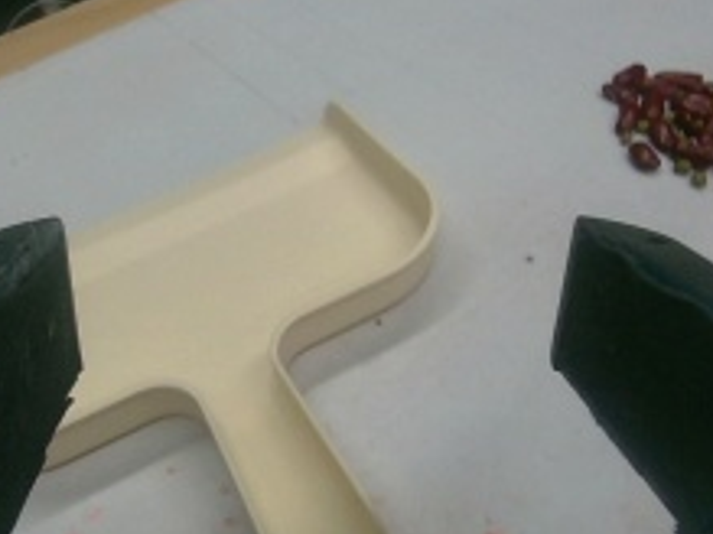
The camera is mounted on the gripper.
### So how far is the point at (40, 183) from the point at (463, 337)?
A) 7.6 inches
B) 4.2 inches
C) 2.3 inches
A)

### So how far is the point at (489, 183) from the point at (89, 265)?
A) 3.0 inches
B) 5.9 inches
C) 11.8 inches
B)

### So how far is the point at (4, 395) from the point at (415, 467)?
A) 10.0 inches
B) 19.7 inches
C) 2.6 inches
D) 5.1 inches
D)

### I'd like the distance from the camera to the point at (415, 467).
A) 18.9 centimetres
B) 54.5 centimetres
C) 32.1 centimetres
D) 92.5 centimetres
A)

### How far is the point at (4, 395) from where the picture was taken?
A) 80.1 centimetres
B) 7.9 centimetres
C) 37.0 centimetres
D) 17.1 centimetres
B)

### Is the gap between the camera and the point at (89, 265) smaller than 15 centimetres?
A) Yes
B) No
B)

